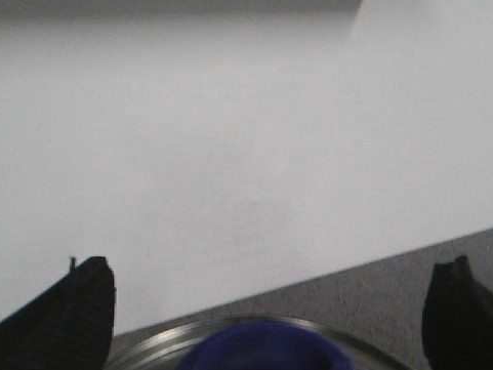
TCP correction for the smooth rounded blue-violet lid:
left 0.2 centimeters, down 5.3 centimeters
